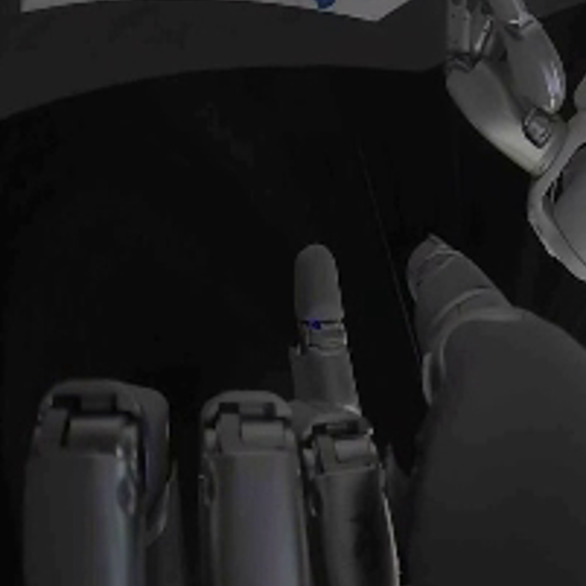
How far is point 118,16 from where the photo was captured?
0.261 meters

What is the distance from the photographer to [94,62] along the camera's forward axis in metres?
0.298

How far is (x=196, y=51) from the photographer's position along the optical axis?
14.45 inches

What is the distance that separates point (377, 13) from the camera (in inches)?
16.51

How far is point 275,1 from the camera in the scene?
1.076ft
